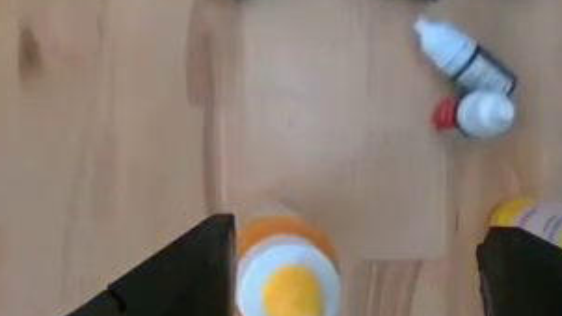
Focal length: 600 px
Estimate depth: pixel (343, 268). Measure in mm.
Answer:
255 mm.
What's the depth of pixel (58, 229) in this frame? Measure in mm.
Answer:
241 mm.
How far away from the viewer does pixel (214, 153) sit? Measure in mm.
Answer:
248 mm.
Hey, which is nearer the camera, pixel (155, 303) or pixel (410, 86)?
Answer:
Pixel (155, 303).
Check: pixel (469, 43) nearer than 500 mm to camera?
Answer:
Yep.
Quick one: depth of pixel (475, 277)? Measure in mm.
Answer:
263 mm.
